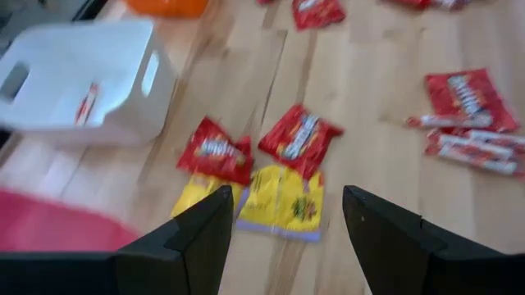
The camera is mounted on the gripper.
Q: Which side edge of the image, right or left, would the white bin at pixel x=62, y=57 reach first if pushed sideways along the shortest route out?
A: left
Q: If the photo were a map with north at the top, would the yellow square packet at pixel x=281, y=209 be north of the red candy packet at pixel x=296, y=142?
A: no
